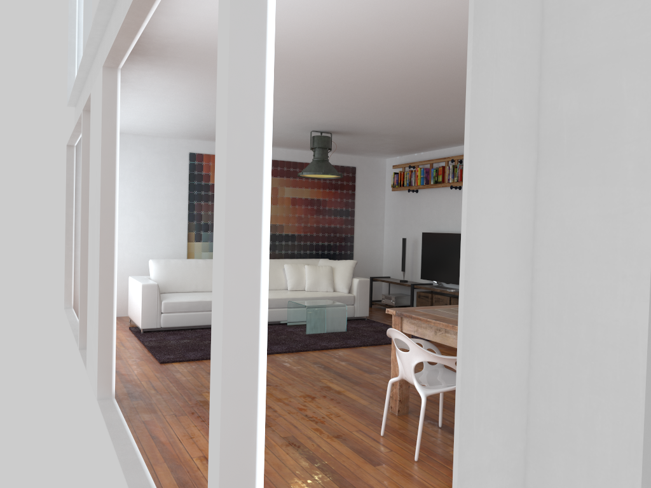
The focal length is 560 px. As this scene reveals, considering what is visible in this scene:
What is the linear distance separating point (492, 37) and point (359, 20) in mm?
2930

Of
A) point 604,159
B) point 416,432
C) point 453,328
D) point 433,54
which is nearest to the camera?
point 604,159

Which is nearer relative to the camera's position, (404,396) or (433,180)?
(404,396)

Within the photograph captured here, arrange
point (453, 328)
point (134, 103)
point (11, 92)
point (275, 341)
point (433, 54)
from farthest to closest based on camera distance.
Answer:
1. point (11, 92)
2. point (275, 341)
3. point (134, 103)
4. point (433, 54)
5. point (453, 328)

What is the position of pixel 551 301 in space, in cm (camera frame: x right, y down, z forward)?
(23, 6, 58)

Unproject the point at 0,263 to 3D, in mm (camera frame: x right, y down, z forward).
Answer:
(-4663, 278, 8084)

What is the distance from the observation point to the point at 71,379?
819cm

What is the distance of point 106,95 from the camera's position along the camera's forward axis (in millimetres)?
3512

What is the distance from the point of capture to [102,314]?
355 centimetres

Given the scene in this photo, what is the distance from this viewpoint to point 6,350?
781 centimetres

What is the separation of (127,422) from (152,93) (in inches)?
120

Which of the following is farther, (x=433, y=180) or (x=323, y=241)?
(x=323, y=241)

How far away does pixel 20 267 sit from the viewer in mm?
8251

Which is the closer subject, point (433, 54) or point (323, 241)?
point (433, 54)

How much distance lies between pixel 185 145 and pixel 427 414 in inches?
219

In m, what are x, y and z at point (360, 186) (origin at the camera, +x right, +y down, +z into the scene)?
(0.58, -0.96, 9.42)

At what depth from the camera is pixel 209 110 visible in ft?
19.7

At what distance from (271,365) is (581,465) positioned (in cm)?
486

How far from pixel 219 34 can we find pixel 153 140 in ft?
22.9

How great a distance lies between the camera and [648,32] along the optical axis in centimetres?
49

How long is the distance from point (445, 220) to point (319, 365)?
377 cm

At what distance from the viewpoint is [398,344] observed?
3.53m

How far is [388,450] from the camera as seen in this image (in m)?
3.30
